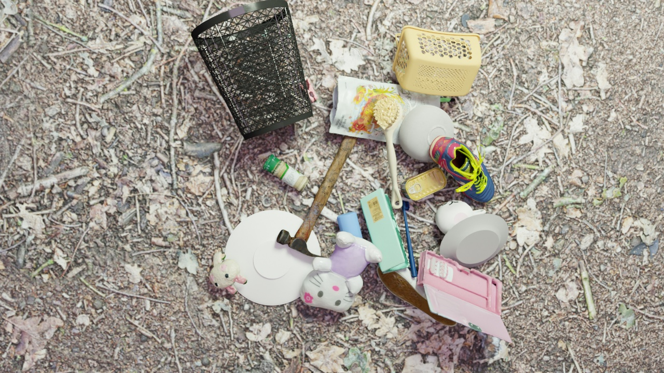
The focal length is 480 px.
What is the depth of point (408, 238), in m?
1.122
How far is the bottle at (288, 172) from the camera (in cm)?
112.2
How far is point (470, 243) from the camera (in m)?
1.121
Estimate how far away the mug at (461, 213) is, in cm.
114.7
